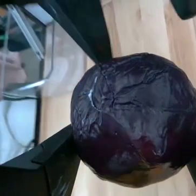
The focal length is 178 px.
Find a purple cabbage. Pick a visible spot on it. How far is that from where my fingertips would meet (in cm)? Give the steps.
Where the fingertips would meet: pixel (131, 129), depth ≈ 10.9 cm
Purple cabbage: pixel (139, 117), depth ≈ 6.4 cm
Forward = object depth − fingertip depth = 6.4 − 10.9 = -4.5 cm
Right of the fingertips ≈ -0.2 cm
Down from the fingertips ≈ -1.2 cm
Distance = √(forward² + right² + down²) = √((-4.5)² + (-0.2)² + (-1.2)²) = 4.7 cm
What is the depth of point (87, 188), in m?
0.323
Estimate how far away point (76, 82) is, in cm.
39.0
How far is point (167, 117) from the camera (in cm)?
6.5
